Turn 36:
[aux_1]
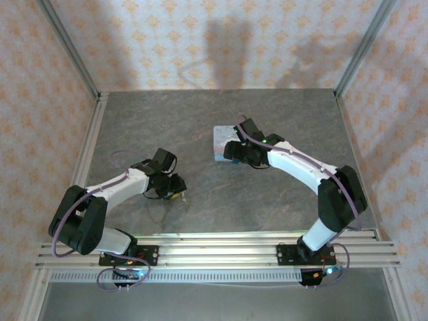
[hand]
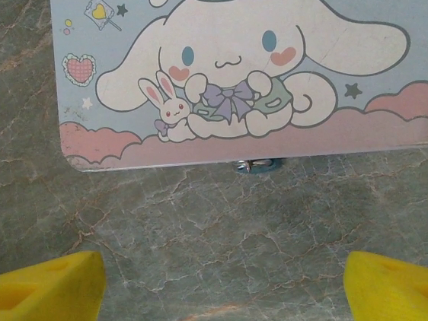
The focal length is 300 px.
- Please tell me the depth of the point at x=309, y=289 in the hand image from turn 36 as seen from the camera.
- 18.5 cm
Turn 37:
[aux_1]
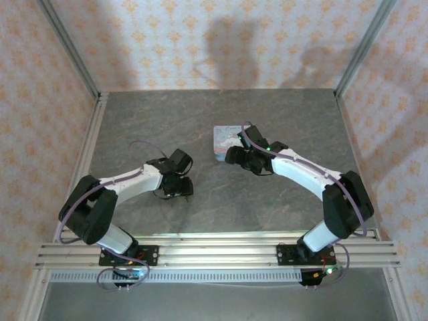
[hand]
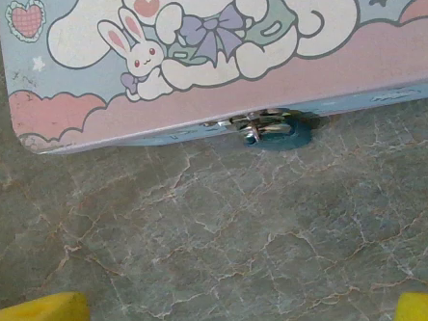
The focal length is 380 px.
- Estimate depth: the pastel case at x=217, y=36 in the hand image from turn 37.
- 11.2 cm
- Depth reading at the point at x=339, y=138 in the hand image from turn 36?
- 10.7 cm
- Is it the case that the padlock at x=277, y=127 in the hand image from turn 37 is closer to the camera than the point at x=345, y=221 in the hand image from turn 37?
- yes
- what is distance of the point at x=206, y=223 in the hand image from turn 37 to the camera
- 19.9 cm
